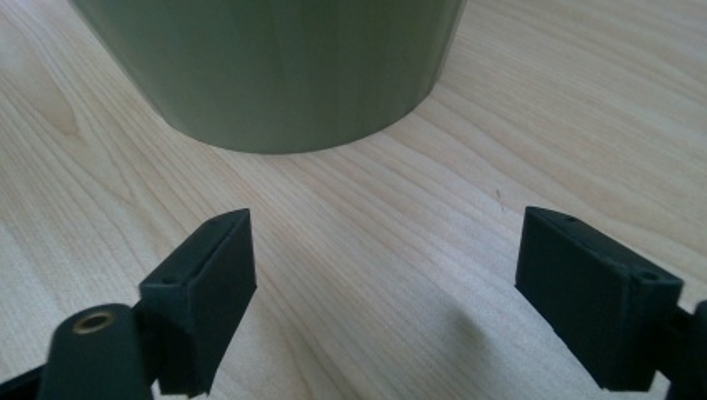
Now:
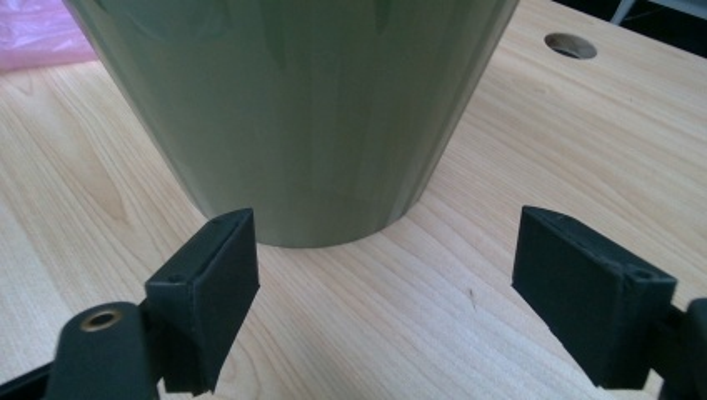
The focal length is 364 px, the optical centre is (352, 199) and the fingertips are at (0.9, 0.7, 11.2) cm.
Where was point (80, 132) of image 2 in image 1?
[27, 45]
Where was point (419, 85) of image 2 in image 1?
out of view
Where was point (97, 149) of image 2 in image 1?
[46, 62]
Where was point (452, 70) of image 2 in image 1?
out of view
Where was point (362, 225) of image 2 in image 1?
[357, 130]
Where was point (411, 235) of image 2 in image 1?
[420, 133]
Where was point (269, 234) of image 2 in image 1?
[246, 146]
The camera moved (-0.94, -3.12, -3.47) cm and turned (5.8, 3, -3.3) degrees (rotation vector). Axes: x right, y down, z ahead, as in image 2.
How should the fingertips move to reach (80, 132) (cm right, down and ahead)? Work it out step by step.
Match in image 1: (27, 45)
Lens distortion: small
Without the rotation = (27, 45) rotated by (-5.8, -3, 3.3) degrees = (14, 62)
Disparity in y = 62 - 132 = -70 px
Pixels from centre = 62 - 199 = -137 px
Depth = (focal length * move down - pixels from centre * move ahead) / disparity = (364 * (-3.12) - (-137) * (-3.47)) / (-70) = (-1135.68 - 475.39) / (-70) = -1611.07 / (-70) = 23.0 cm
Right of the camera ≈ -17.4 cm
Down from the camera ≈ -4.3 cm
Offset = (right, down, depth) - fingertips = (-17.4, -4.3, 23.0) - (0.9, 0.7, 11.2) = (-18.3, -5.0, 11.8) cm
Between the fingers? no
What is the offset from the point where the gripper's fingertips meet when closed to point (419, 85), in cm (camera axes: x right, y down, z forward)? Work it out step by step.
Match in image 1: out of view, so can't triangulate
Depth by eye ≈ 12.2 cm
Right of the camera = (x - centre x) * depth / focal length = (419 - 352) * 12.2 / 364 = 2.2 cm
Down from the camera = (y - centre y) * depth / focal length = (85 - 199) * 12.2 / 364 = -3.8 cm
Offset = (right, down, depth) - fingertips = (2.2, -3.8, 12.2) - (0.9, 0.7, 11.2) = (1.3, -4.5, 1.0) cm
Between the fingers? no
